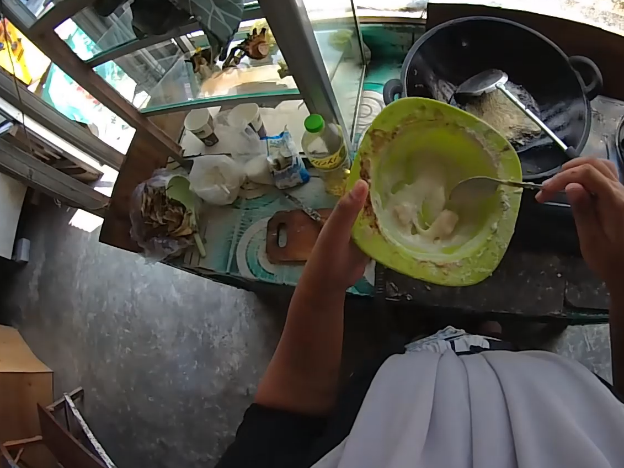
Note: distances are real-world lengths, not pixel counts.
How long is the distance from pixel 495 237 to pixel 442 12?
1.885 feet

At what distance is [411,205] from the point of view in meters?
0.334

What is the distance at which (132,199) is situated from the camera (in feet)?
2.611

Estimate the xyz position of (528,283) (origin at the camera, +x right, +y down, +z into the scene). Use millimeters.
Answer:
(437, 106, 586)

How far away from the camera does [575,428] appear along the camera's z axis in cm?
13.7

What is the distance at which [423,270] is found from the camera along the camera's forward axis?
0.292 metres

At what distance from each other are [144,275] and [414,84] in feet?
6.386

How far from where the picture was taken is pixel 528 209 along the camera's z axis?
0.603 m

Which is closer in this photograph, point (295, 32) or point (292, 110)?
point (295, 32)

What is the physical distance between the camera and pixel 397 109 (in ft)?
0.975

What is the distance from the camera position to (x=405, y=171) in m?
0.338

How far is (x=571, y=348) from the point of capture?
1.158 meters

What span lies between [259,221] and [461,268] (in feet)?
1.851

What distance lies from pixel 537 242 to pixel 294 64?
575mm

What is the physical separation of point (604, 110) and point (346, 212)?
778 millimetres

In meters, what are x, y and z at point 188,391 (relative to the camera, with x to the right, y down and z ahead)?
(-0.734, 0.842, 1.658)

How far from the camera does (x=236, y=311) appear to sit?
5.365 feet

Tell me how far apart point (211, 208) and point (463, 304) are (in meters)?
0.646

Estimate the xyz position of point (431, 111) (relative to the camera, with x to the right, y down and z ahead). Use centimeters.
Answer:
(11.1, -12.0, 29.9)
